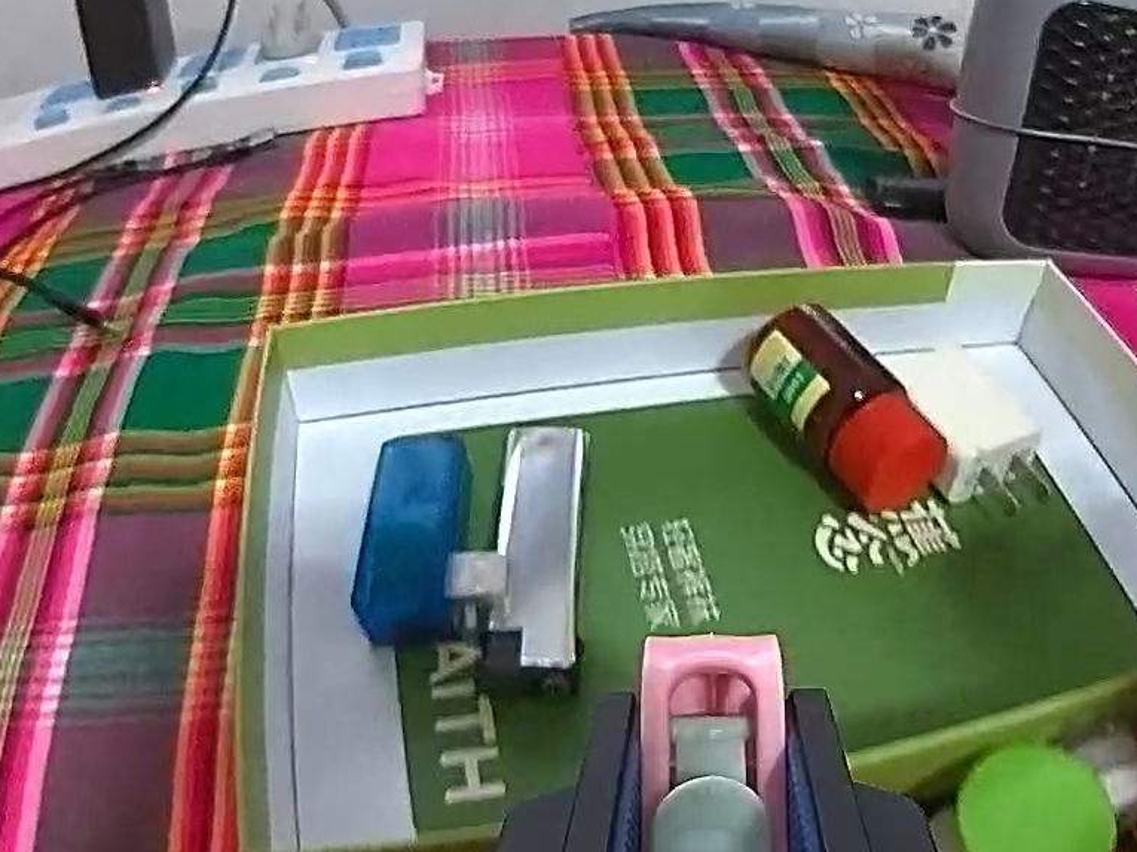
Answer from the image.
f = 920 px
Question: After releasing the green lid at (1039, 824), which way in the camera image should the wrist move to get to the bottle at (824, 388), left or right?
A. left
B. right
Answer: A

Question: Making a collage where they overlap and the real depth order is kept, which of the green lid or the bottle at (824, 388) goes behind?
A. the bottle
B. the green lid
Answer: A

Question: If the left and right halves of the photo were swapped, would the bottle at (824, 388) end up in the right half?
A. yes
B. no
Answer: B

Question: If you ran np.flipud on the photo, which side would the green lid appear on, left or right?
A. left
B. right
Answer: B

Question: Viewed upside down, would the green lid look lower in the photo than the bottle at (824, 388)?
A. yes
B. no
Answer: B

